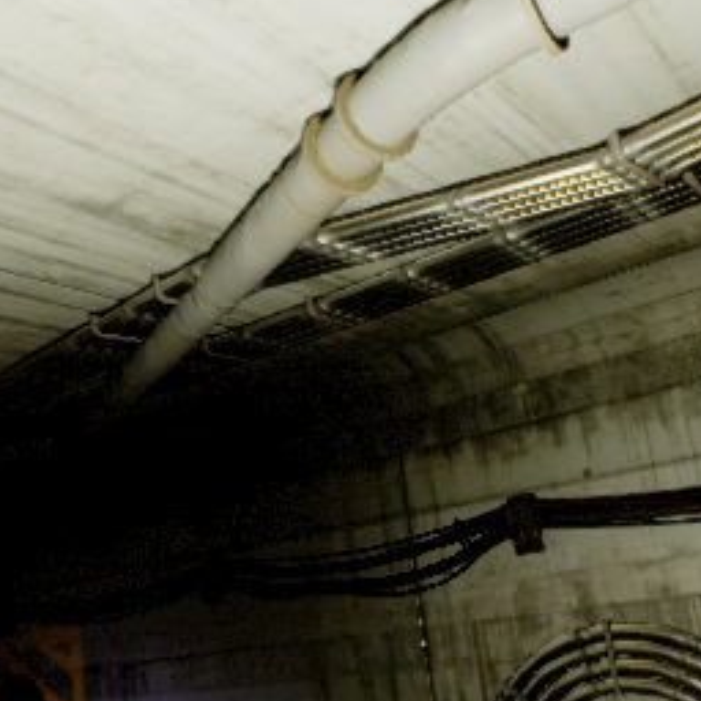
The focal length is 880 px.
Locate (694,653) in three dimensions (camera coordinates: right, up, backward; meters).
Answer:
(2.09, -1.84, -5.13)

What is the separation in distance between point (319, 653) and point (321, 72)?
5006 millimetres

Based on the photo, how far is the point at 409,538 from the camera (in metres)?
6.41

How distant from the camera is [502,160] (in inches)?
150

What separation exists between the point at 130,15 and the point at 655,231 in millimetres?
3175

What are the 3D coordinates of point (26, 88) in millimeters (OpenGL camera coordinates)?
(-1051, 844, -2953)

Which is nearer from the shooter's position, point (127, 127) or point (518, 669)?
point (127, 127)

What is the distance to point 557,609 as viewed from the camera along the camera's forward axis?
18.7 ft

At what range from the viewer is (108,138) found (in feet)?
10.8

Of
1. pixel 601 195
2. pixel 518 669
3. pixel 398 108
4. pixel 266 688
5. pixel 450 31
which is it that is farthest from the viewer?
pixel 266 688

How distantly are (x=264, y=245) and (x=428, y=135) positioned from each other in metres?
0.81

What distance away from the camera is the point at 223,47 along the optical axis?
113 inches

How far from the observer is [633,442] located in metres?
5.57

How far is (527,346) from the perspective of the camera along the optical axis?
6048 millimetres

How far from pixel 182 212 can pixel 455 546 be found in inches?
134

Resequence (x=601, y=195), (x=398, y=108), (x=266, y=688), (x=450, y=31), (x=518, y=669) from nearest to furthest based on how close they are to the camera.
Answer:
(x=450, y=31) < (x=398, y=108) < (x=601, y=195) < (x=518, y=669) < (x=266, y=688)

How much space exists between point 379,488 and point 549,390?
1563 mm

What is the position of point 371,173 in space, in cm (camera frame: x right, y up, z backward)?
(8, 64, -324)

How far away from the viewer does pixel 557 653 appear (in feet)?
18.3

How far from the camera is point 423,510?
6.43 m

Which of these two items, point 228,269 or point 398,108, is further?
point 228,269

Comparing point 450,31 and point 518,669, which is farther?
point 518,669

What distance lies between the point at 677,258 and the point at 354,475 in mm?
2957
